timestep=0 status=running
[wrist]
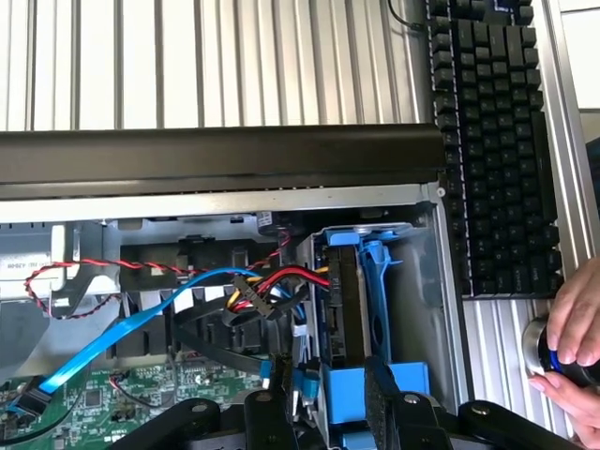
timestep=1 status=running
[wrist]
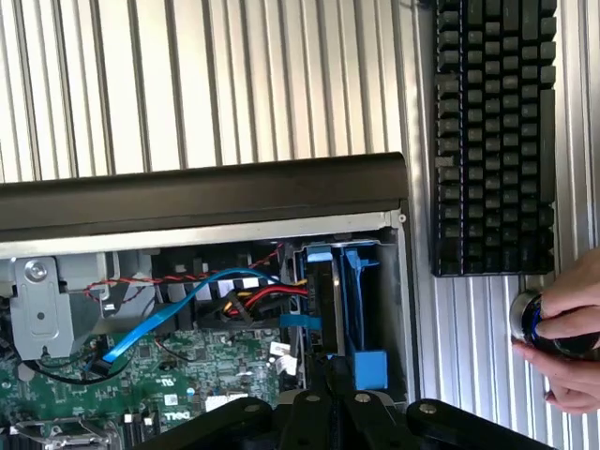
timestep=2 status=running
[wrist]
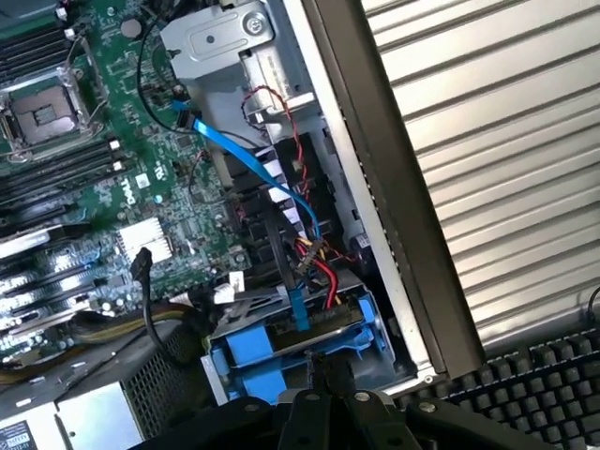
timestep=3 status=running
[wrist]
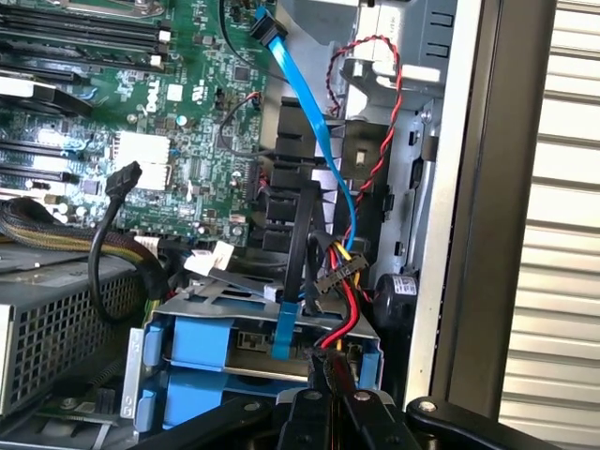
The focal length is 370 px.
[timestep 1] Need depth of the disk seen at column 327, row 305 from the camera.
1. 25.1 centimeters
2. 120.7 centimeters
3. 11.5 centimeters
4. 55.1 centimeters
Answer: 1
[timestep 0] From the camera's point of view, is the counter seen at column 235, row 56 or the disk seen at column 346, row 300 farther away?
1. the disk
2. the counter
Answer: 2
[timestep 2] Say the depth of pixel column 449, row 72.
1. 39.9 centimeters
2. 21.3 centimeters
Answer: 1
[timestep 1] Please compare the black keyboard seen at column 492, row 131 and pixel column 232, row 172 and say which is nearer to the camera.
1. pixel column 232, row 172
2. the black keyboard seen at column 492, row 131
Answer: 1
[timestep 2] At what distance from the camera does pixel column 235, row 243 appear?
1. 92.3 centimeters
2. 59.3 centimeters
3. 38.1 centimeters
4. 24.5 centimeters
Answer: 3
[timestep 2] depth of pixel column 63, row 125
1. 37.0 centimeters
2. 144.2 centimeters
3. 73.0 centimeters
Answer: 1
